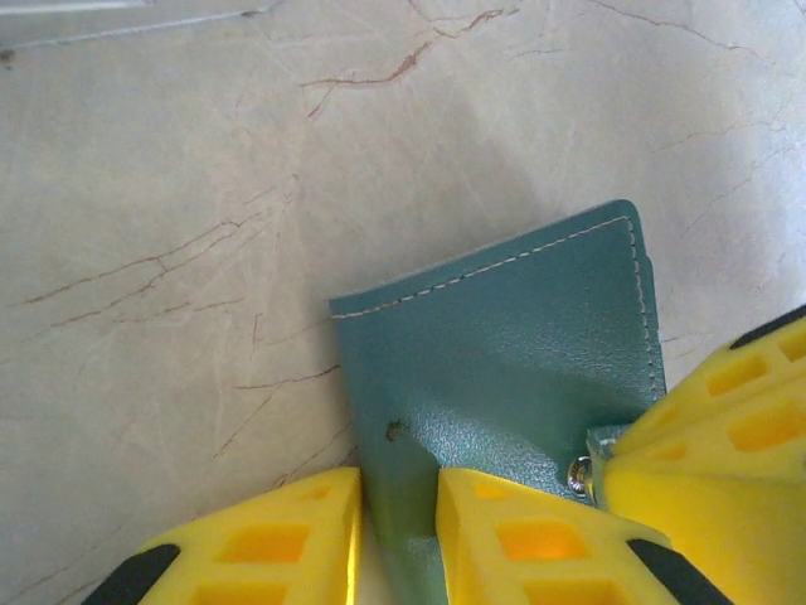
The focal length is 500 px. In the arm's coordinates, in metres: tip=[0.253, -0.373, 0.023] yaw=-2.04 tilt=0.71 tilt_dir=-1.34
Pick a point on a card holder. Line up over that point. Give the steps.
Card holder: pixel (504, 354)
Going straight down, the gripper lands at: (400, 491)
Error right in the picture: about 0.017 m
Error up in the picture: about 0.026 m
Picture right, in the arm's axes = (cos(yaw), sin(yaw)) = (cos(-2.04), sin(-2.04)) = (-0.452, -0.892)
Picture up, in the arm's axes = (-sin(yaw), cos(yaw)) = (0.892, -0.452)
Move = error right * picture right + error up * picture up = 0.017 * (-0.452, -0.892) + 0.026 * (0.892, -0.452) = (0.016, -0.027) m
Target = tip + move = (0.253, -0.373) + (0.016, -0.027) = (0.269, -0.400) m
Length of the move = sqrt(0.016^2 + (-0.027)^2) = 0.031 m
Already lined up (within 0.02 m)? 0.031 >= 0.02, so no
